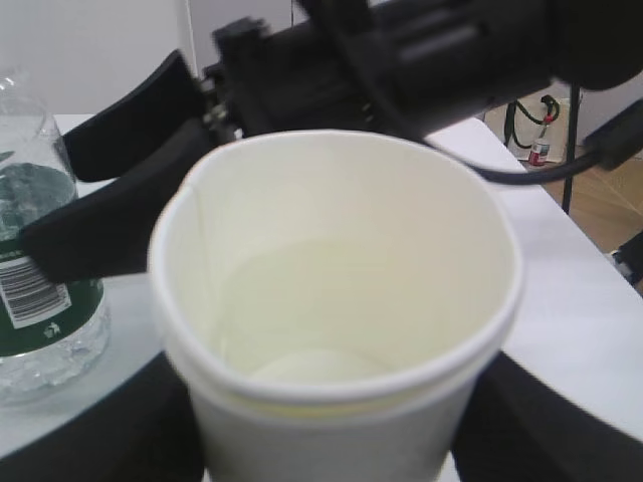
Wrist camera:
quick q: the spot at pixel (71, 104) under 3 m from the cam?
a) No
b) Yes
b
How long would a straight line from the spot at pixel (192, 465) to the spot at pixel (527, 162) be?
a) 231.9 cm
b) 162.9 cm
a
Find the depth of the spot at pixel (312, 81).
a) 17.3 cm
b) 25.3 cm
a
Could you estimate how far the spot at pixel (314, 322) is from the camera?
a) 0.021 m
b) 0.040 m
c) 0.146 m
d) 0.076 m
c
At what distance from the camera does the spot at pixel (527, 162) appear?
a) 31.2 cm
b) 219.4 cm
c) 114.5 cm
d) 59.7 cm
b
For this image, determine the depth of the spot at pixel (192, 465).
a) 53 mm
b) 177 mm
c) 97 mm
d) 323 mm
c
